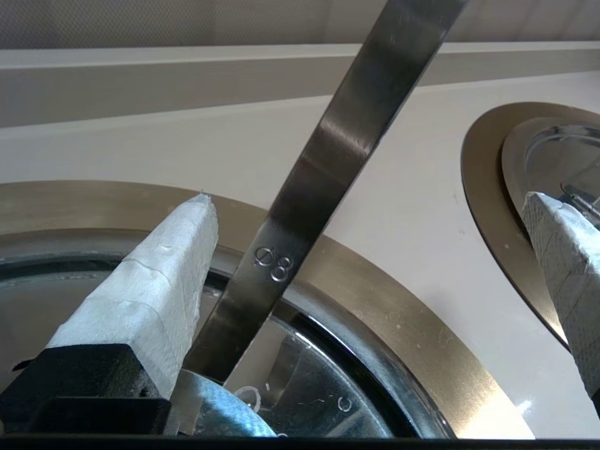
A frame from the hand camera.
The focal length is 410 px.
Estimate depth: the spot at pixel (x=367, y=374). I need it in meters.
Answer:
Roughly 0.142 m
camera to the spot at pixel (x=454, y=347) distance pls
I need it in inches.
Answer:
Roughly 6.2 in
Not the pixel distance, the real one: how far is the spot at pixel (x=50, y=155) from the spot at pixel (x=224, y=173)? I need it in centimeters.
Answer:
Roughly 7.5 cm
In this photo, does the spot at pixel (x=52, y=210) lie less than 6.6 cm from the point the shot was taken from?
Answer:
No
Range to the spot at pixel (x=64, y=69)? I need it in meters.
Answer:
Roughly 0.190 m
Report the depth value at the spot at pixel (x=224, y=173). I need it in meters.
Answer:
Roughly 0.204 m
